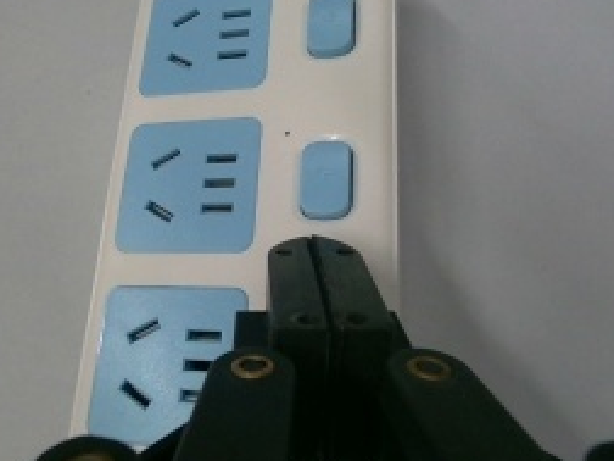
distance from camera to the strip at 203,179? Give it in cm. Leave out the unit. 12.4
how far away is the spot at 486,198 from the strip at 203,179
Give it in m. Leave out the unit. 0.074
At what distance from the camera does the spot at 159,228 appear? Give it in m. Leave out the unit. 0.122
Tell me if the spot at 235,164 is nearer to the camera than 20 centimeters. Yes.
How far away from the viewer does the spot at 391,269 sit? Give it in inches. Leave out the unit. 4.1
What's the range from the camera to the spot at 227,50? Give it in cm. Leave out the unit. 13.6
